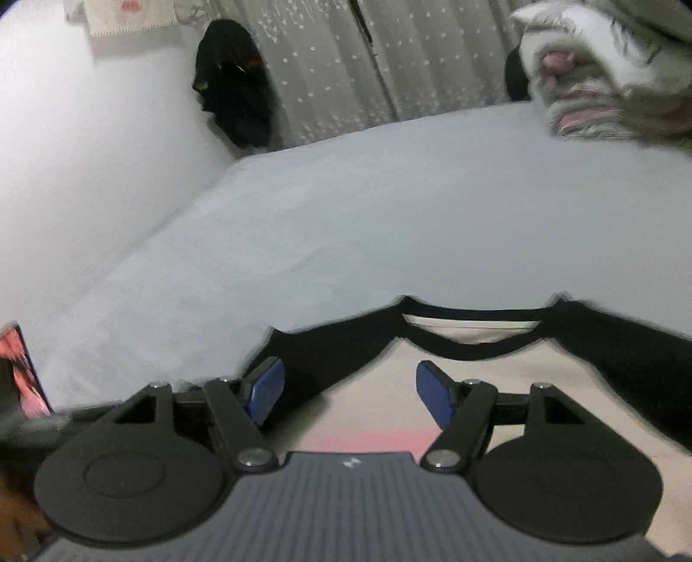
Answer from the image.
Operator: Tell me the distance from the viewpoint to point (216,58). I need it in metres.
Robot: 1.71 metres
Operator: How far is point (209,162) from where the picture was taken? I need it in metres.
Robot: 2.10 metres
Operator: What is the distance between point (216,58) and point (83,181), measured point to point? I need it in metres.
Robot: 1.25 metres
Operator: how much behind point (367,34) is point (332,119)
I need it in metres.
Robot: 0.48 metres
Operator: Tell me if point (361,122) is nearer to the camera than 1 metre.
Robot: No
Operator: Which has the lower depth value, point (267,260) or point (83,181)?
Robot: Point (267,260)
